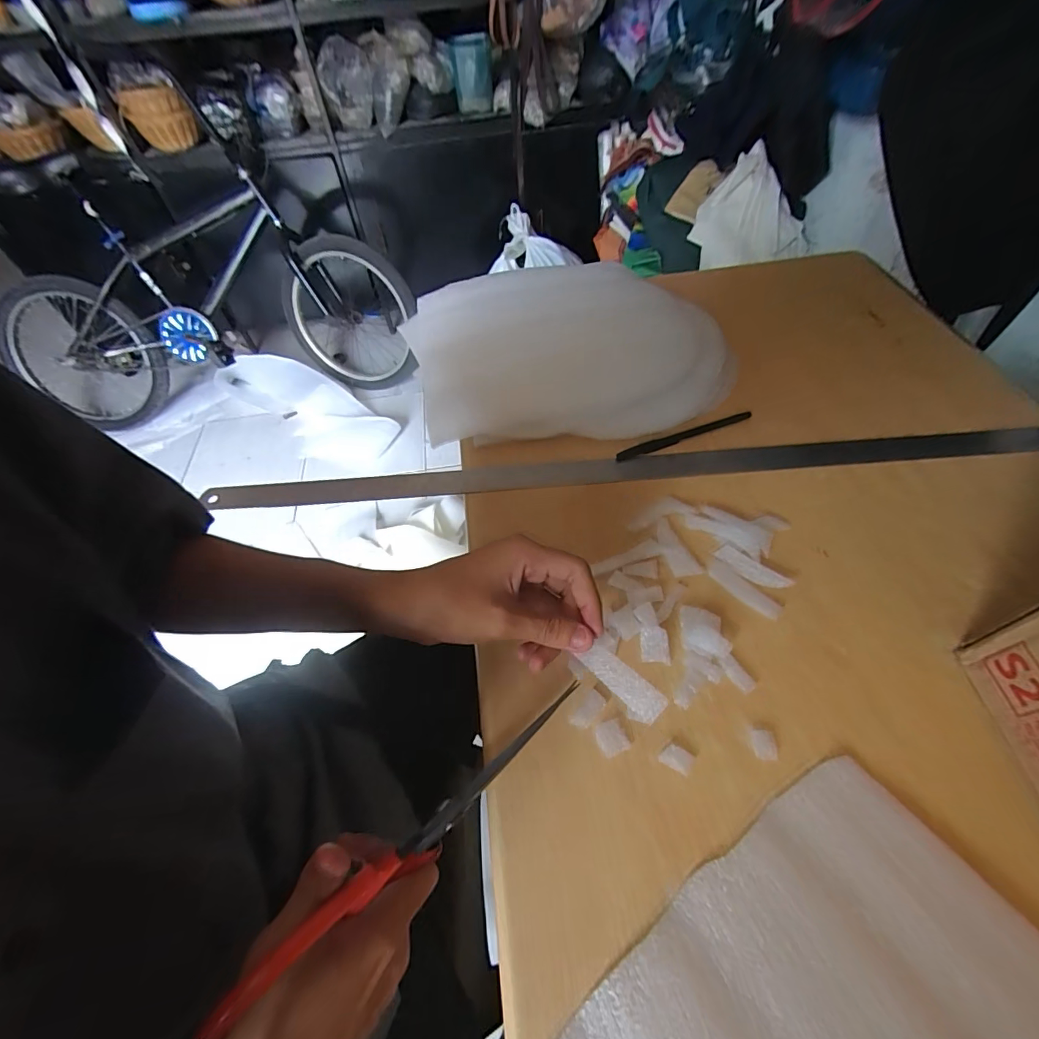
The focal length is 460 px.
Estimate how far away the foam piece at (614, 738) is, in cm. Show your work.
Edges: (602, 721), (619, 754)
True size parallel to the image plane ~ 2.5 cm
Size in the image = sqrt((619 - 602)**2 + (754 - 721)**2) = 37 px
Depth = focal length * true size / size in the image = 460 * 2.5 / 37 = 31.1 cm
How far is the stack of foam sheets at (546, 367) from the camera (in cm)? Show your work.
Edges: (415, 358), (727, 347)
True size parallel to the image plane ~ 35.6 cm
Size in the image = sqrt((727 - 415)**2 + (358 - 347)**2) = 312 px
Depth = focal length * true size / size in the image = 460 * 35.6 / 312 = 52.5 cm
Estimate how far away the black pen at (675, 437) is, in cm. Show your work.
Edges: (615, 459), (751, 413)
True size parallel to the image plane ~ 14.1 cm
Size in the image = sqrt((751 - 615)**2 + (459 - 413)**2) = 144 px
Depth = focal length * true size / size in the image = 460 * 14.1 / 144 = 45.0 cm
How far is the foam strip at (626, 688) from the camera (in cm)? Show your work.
Edges: (579, 653), (655, 721)
True size parallel to the image plane ~ 5.9 cm
Size in the image = sqrt((655 - 579)**2 + (721 - 653)**2) = 102 px
Depth = focal length * true size / size in the image = 460 * 5.9 / 102 = 26.6 cm
